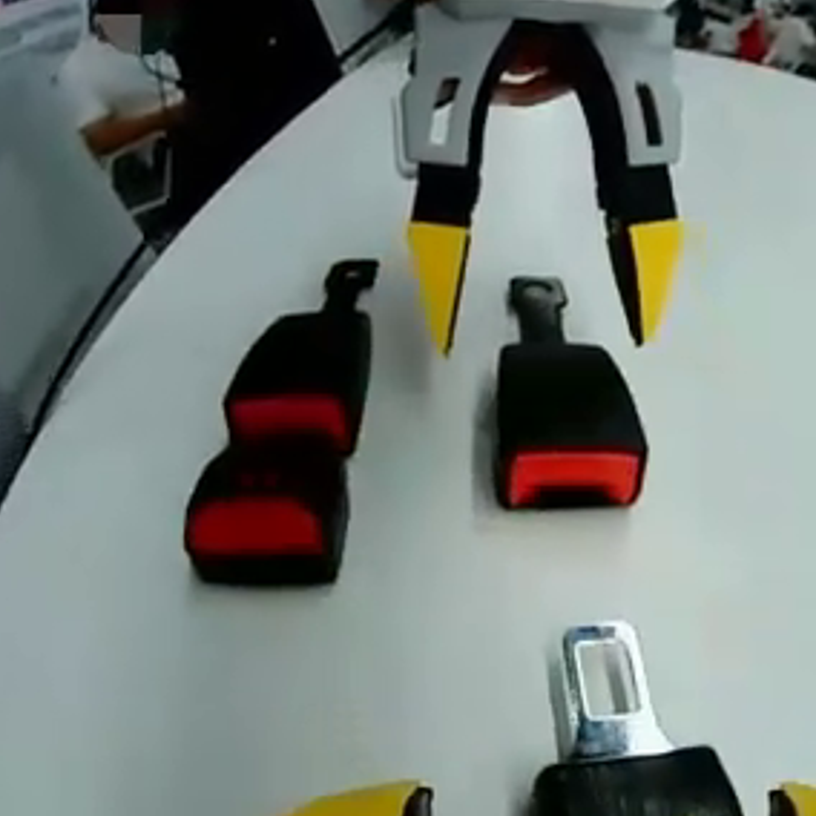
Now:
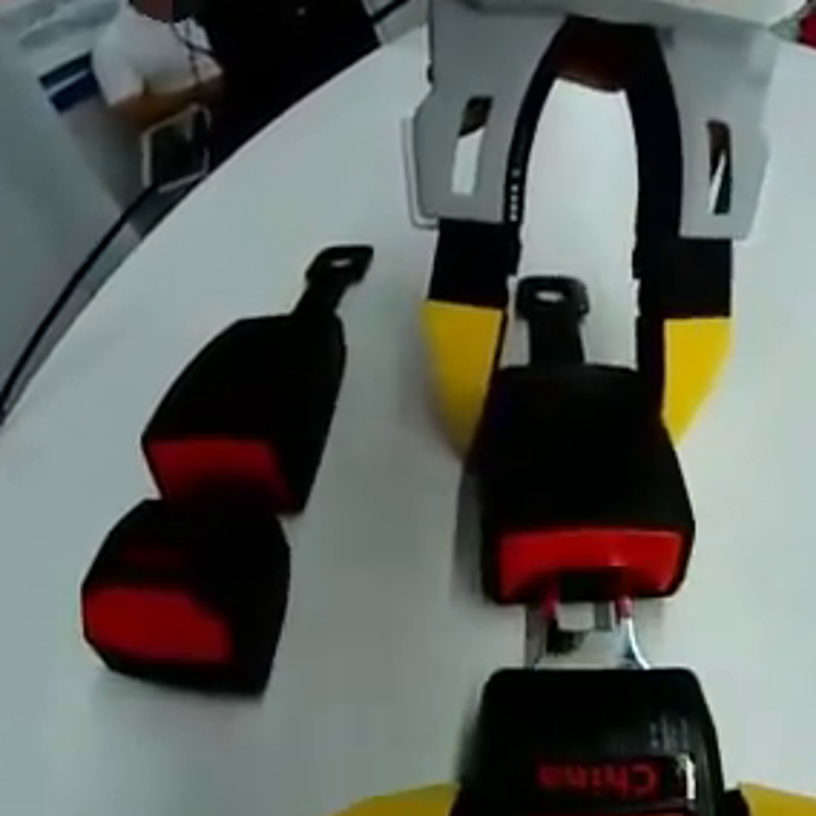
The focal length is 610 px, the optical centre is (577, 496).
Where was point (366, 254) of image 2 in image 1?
[373, 266]
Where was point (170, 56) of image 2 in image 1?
[137, 82]
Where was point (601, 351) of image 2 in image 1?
[577, 333]
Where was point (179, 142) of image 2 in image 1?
[141, 167]
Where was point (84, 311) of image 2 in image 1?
[117, 315]
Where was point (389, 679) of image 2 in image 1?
[434, 570]
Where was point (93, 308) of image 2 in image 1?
[125, 312]
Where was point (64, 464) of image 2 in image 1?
[125, 436]
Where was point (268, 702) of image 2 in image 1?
[339, 594]
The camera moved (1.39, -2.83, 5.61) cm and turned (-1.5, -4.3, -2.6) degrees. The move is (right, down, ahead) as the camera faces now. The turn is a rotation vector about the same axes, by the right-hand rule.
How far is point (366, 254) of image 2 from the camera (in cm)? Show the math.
Match in image 1: (373, 266)
Lens distortion: too large to triangulate
Estimated depth ≈ 25.3 cm
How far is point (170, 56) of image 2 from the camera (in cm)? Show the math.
Match in image 1: (137, 82)
Lens distortion: too large to triangulate
Estimated depth ≈ 85.3 cm
